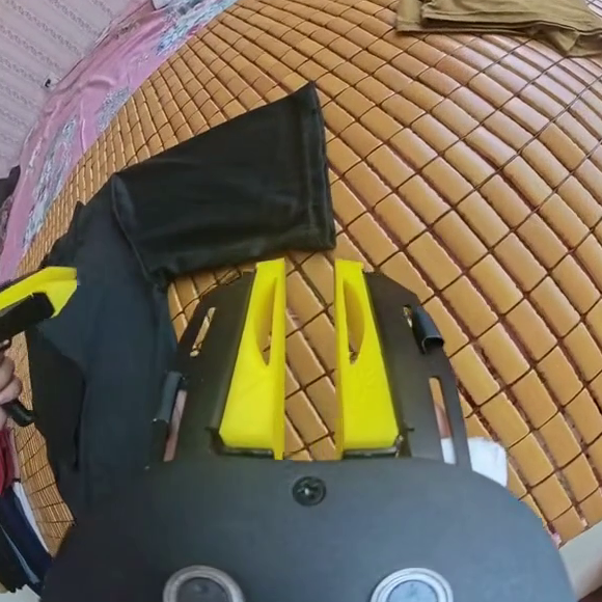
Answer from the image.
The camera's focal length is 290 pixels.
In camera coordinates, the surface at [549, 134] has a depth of 0.15 meters.
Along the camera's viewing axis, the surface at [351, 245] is 0.22 meters out.
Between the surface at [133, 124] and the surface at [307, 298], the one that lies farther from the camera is the surface at [133, 124].
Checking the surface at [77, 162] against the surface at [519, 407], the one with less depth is the surface at [519, 407].
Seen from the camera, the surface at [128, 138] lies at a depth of 0.39 meters.
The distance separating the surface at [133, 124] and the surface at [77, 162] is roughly 0.23 meters.
